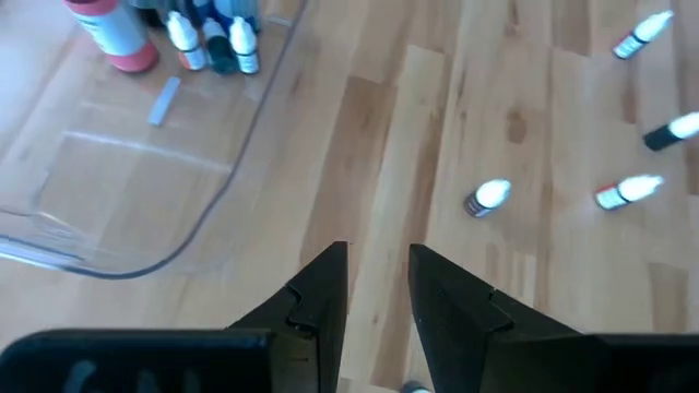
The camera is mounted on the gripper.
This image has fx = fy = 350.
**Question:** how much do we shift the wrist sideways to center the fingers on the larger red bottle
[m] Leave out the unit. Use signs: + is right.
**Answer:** -0.173

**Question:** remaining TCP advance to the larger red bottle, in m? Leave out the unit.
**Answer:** 0.162

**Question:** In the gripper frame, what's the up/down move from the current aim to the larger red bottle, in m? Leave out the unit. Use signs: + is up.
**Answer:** 0.090

